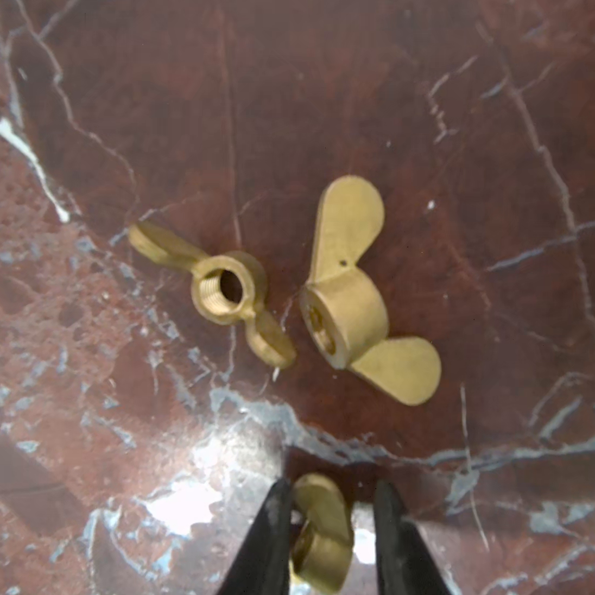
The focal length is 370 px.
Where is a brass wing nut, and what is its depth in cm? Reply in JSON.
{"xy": [350, 195], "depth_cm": 7.8}
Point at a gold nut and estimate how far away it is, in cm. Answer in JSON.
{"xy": [321, 550], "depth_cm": 8.8}
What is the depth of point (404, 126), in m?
0.08
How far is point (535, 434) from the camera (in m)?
0.09
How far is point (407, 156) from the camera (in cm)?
8.1
